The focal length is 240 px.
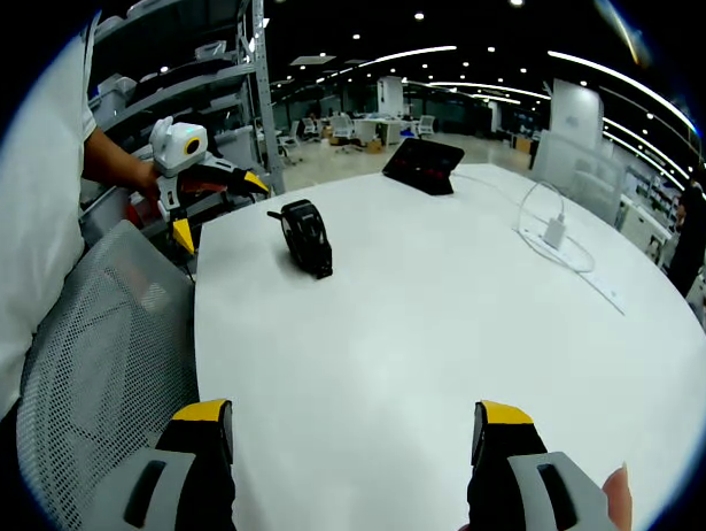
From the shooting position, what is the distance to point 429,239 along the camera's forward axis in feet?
1.26

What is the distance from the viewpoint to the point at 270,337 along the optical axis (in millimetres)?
245

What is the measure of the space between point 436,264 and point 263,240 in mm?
297

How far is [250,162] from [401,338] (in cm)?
122.7

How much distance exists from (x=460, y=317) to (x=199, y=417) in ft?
0.85

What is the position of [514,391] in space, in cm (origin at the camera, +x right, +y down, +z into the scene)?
(15.5, 11.6, 17.0)

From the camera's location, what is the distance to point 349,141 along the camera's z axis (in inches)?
171.11

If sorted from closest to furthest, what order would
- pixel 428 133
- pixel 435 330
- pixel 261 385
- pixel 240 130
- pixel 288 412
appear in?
pixel 288 412
pixel 261 385
pixel 435 330
pixel 240 130
pixel 428 133

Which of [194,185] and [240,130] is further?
[240,130]

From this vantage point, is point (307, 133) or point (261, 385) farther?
point (307, 133)

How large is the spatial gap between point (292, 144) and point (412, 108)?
9.746 ft

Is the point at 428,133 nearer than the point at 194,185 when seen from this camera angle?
No

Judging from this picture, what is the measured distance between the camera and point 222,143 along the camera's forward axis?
3.072ft

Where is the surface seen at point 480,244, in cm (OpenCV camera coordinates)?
(21.4, -3.9, 36.9)

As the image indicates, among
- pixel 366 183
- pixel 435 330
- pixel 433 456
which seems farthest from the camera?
pixel 366 183

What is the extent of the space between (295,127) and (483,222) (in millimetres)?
5408

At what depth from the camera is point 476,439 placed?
0.208ft

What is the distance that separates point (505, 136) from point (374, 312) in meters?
6.26

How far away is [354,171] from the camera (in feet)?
9.89

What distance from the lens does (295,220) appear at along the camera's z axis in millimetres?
303

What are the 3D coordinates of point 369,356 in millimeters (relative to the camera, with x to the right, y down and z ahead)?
(15, 87, 221)

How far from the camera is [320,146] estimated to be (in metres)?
4.65

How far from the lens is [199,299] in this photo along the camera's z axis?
30.2 centimetres
